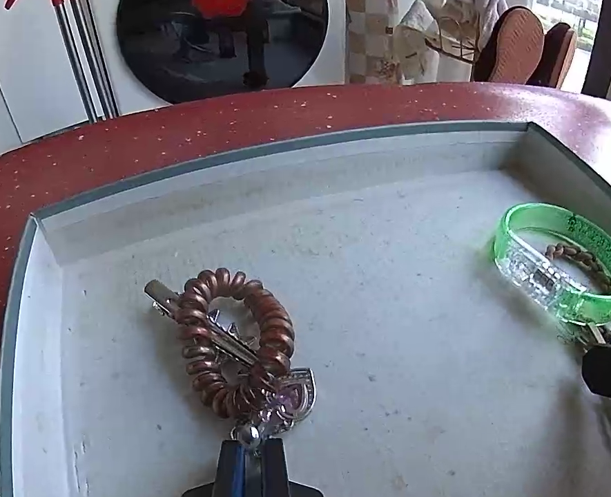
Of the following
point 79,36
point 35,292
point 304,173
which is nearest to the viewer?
point 35,292

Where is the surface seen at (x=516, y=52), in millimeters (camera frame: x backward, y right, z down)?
(-679, 399, -388)

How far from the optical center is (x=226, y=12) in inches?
34.44

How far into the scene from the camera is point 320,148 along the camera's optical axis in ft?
0.68

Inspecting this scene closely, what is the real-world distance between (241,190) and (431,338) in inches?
4.27

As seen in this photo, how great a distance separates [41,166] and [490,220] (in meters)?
0.30

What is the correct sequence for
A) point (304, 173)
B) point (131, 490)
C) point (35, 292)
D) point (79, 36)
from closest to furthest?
point (131, 490), point (35, 292), point (304, 173), point (79, 36)

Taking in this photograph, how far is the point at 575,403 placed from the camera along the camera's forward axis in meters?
0.13

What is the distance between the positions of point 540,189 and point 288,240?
0.548 feet

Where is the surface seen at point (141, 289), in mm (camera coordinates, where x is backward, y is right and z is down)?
(-172, -70, 16)

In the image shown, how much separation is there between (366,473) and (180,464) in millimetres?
59

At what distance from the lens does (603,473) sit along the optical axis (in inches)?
4.43

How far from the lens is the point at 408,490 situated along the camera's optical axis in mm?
112

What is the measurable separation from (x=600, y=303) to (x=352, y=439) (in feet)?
0.39

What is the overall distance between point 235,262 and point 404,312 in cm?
7.4

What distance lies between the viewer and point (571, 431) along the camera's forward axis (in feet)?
0.41

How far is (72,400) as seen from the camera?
0.13 meters

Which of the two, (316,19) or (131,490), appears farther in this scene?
(316,19)

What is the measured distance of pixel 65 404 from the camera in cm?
13.1

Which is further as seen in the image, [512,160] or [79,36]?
[79,36]

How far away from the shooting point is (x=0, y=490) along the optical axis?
0.250 ft

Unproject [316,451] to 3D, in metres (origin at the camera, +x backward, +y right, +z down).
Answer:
(-0.122, 0.004, 0.062)

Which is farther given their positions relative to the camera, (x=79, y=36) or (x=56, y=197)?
(x=79, y=36)
